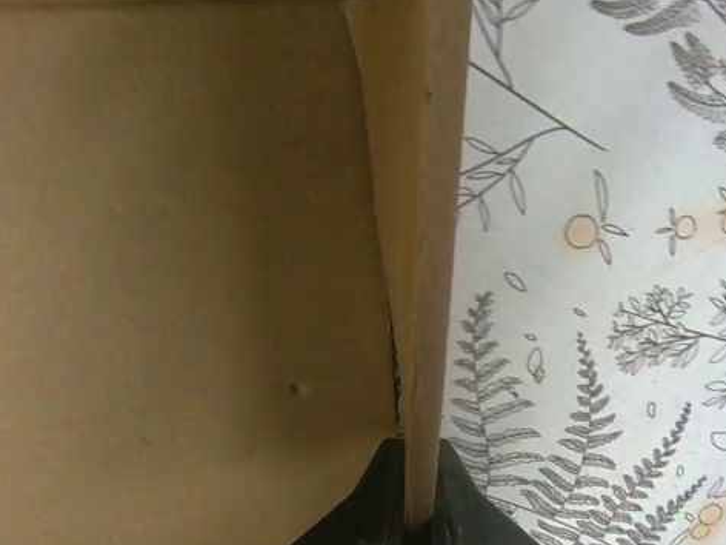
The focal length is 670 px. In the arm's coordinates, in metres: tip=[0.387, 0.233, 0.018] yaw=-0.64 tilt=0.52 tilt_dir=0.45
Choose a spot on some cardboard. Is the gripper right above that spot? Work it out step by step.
Cardboard: pixel (83, 193)
Spot straight below the gripper: (406, 426)
Offset right in the image ≈ -0.062 m
Offset up in the image ≈ 0.058 m
Image right, in the arm's axes = (cos(yaw), sin(yaw)) = (cos(-0.64), sin(-0.64)) = (0.802, -0.597)
Image up, in the arm's axes = (-sin(yaw), cos(yaw)) = (0.597, 0.802)
Move = offset right × image right + offset up × image up = -0.062 × (0.802, -0.597) + 0.058 × (0.597, 0.802) = (-0.015, 0.084) m
Target = tip + move = (0.387, 0.233) + (-0.015, 0.084) = (0.372, 0.317) m
Distance to move = √((-0.015)² + 0.084²) = 0.085 m
Lined up (within 0.02 m)? 0.085 ≥ 0.02, so no
